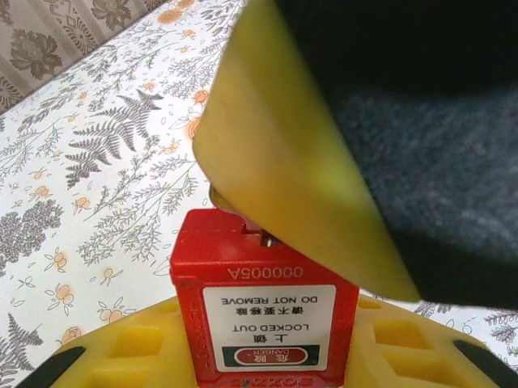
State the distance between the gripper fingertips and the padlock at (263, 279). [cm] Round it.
4

